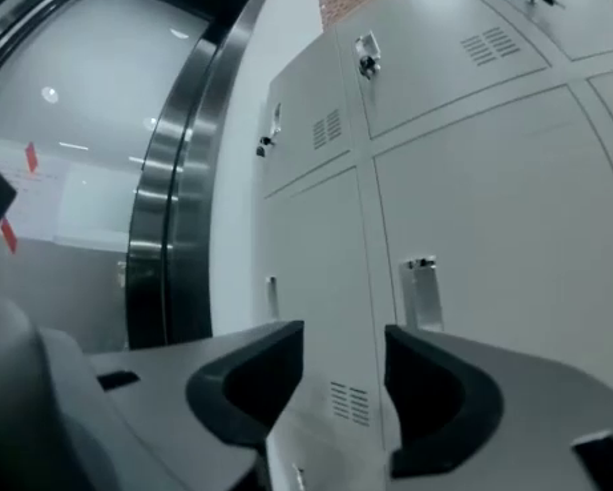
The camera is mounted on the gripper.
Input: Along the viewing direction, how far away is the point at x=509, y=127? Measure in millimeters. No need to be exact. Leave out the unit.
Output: 115
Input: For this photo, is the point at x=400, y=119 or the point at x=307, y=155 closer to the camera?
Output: point at x=400, y=119
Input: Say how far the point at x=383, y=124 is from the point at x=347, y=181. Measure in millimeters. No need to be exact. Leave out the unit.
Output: 98
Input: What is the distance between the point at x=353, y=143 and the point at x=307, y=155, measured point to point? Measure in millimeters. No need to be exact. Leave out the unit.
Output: 105
